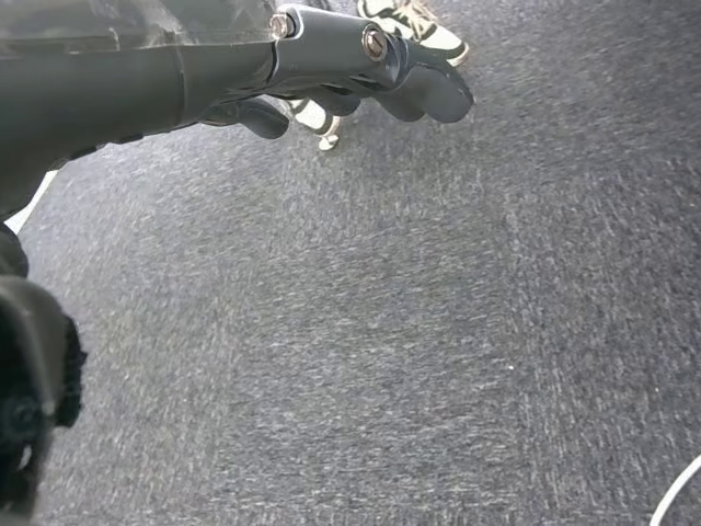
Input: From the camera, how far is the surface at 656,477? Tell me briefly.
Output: About 0.472 m from the camera.
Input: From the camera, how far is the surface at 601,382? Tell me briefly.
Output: I'd say 0.547 m.
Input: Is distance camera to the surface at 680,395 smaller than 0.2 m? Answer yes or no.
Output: No.
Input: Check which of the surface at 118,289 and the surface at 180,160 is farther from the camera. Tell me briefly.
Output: The more distant is the surface at 180,160.
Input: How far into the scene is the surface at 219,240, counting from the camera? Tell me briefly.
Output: 1.035 m from the camera.
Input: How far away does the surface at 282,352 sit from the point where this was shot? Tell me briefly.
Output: It's roughly 0.789 m from the lens.
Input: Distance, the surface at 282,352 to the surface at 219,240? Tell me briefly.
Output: My estimate is 0.360 m.
